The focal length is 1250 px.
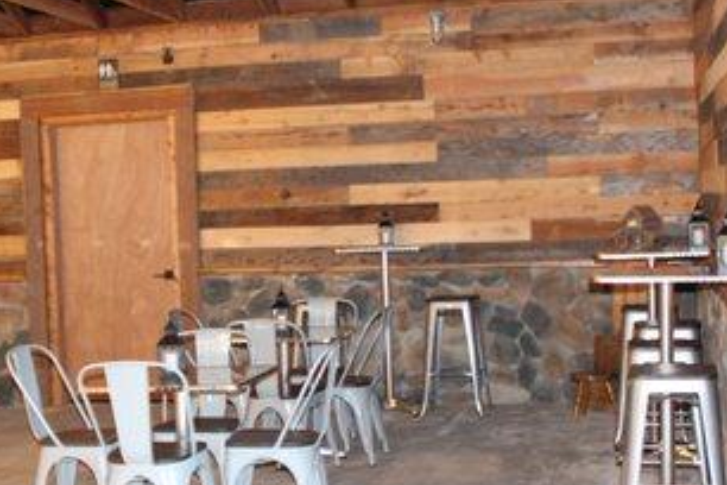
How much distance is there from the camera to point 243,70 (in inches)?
348

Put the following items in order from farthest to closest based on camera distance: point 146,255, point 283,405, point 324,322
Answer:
point 146,255
point 324,322
point 283,405

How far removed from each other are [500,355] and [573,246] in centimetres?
88

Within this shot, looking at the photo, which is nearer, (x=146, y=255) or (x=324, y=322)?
(x=324, y=322)

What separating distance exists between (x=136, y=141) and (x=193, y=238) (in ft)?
2.86

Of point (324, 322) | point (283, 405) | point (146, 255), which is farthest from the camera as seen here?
point (146, 255)

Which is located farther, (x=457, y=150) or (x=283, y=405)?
(x=457, y=150)

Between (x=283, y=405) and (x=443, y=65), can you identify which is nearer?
(x=283, y=405)

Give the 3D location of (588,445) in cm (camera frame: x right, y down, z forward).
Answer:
(125, 113, 700)

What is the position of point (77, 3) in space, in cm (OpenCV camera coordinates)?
(-198, -165, 855)

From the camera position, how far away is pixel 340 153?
8.71 metres

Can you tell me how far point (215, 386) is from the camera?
500 centimetres

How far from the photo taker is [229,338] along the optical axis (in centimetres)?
573

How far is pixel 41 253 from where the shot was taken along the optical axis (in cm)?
914

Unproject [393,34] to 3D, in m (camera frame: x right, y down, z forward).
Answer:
(0.20, -1.42, 8.60)

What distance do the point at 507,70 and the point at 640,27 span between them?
889 mm

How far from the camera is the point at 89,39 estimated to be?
358 inches

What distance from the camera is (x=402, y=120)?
862 centimetres

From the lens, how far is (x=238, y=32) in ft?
28.9

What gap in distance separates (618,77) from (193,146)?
9.70 feet

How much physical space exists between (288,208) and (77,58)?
196 cm

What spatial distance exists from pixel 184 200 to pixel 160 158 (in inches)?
16.0

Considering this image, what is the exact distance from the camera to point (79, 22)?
8719mm
